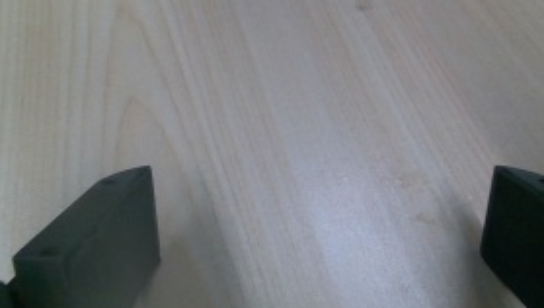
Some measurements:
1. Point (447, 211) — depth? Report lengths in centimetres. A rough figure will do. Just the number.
11
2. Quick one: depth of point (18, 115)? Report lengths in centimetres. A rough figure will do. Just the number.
13
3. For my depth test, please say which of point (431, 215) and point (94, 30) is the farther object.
point (94, 30)
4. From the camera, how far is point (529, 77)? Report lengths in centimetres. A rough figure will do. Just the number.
13
